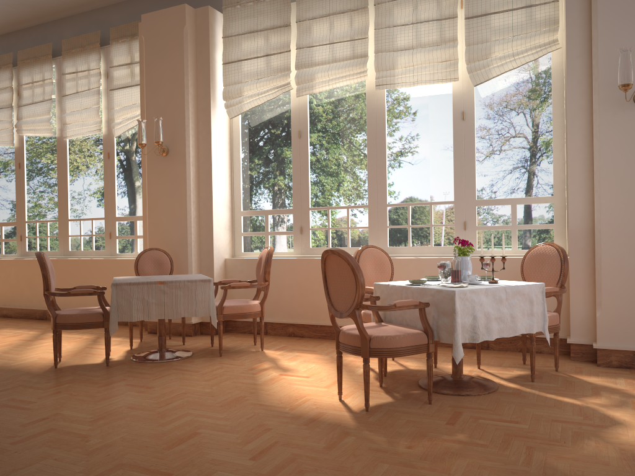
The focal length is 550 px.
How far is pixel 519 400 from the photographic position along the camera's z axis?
327 cm

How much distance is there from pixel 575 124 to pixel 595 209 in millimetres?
691

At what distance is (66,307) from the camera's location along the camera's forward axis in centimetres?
700

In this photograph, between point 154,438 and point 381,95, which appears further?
point 381,95

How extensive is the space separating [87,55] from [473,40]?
15.9 ft

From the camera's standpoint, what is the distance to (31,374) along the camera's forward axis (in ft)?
13.6

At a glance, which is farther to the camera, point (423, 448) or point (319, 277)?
point (319, 277)

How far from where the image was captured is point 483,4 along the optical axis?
469cm

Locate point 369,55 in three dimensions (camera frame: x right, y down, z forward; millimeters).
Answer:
(509, -1840, 5345)

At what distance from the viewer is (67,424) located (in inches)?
117

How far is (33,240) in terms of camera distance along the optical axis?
7.49 metres

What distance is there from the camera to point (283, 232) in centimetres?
579

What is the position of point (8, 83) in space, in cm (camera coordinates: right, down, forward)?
(-427, -222, 760)

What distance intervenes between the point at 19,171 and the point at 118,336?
3333 mm

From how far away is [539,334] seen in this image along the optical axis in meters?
3.70

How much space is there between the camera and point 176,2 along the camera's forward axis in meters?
6.48

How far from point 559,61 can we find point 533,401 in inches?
115

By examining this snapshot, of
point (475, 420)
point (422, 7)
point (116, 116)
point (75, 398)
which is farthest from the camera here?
point (116, 116)

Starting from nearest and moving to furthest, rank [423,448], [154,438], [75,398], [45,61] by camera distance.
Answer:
[423,448], [154,438], [75,398], [45,61]

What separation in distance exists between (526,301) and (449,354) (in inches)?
53.2

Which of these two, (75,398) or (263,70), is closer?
(75,398)

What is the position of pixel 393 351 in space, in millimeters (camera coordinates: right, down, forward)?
(426, 601, 3083)

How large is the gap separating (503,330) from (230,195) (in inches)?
142
